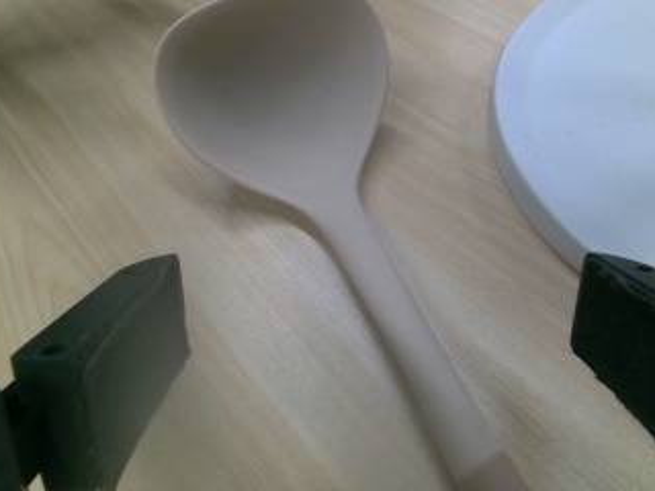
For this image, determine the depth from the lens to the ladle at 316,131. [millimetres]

Around 182 mm.

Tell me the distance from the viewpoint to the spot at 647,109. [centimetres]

Around 16.3 cm.

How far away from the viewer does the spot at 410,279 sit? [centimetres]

Around 15.3 cm.

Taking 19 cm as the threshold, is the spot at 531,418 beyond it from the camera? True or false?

False.

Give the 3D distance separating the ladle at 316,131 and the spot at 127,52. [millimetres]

Around 148 mm.

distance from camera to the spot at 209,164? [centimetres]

Around 17.1 cm.

